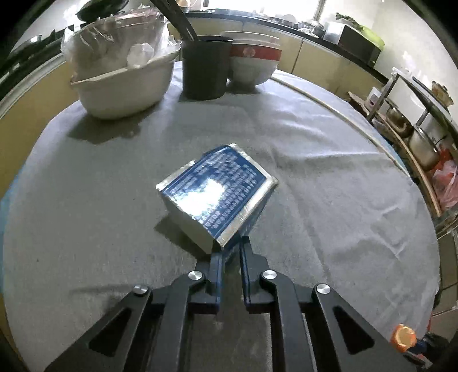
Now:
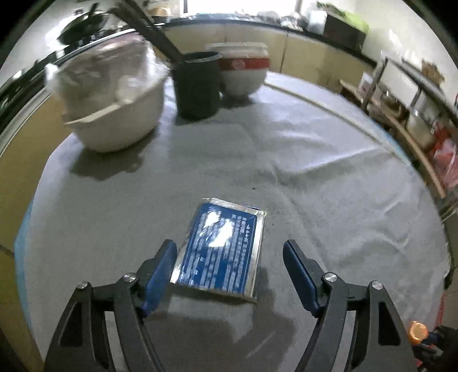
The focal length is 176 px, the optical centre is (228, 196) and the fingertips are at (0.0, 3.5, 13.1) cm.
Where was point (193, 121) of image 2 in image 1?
[196, 100]
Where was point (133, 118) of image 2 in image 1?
[139, 86]
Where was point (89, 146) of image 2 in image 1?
[90, 112]
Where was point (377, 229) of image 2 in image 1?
[374, 230]
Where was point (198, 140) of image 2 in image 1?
[199, 117]
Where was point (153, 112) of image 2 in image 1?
[159, 85]
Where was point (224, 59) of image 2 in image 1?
[236, 44]
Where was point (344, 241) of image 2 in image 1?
[340, 235]
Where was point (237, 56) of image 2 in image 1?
[249, 43]
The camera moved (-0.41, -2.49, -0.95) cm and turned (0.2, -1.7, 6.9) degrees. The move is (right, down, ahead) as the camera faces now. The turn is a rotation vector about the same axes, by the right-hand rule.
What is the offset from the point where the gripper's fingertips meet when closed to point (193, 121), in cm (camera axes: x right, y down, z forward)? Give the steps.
Same point in image 1: (196, 100)
Lens distortion: too large to triangulate
Depth ≈ 25.6 cm
Right of the camera ≈ -5.6 cm
Down from the camera ≈ -11.9 cm
Offset = (right, down, depth) − fingertips = (-5.6, -11.9, 25.6) − (0.0, 3.5, 13.1) = (-5.6, -15.4, 12.5) cm
Between the fingers? no
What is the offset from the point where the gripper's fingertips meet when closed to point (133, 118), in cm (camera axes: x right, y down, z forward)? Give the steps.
Same point in image 1: (139, 86)
Lens distortion: too large to triangulate
Depth ≈ 17.8 cm
Right of the camera ≈ -11.7 cm
Down from the camera ≈ -9.5 cm
Offset = (right, down, depth) − fingertips = (-11.7, -9.5, 17.8) − (0.0, 3.5, 13.1) = (-11.7, -13.0, 4.7) cm
Between the fingers? no
